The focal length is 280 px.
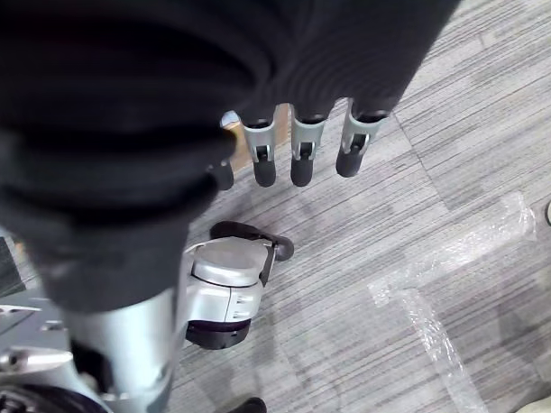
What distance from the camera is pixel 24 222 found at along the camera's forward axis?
62 millimetres

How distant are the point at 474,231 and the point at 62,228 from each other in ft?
2.371

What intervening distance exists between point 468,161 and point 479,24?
293mm

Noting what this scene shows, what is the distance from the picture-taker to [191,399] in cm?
57.1

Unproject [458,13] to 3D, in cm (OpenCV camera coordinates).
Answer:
(38.4, -40.6, 64.8)

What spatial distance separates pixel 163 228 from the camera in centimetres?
7.5

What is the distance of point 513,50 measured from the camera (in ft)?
2.123

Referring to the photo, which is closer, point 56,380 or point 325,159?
point 56,380

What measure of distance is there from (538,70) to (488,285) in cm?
46.6

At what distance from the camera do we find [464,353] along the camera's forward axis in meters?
0.598

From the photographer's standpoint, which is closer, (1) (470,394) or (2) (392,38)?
(2) (392,38)

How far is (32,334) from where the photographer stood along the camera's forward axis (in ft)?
0.443

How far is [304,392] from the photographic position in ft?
1.904

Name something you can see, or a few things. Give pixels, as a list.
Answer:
- grey carpet [381,224]

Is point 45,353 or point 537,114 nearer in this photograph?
point 45,353

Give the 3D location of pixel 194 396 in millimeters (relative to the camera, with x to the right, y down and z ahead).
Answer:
(-170, 398, 572)

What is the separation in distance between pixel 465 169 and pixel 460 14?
0.329 m

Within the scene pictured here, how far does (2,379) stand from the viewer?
0.113 m
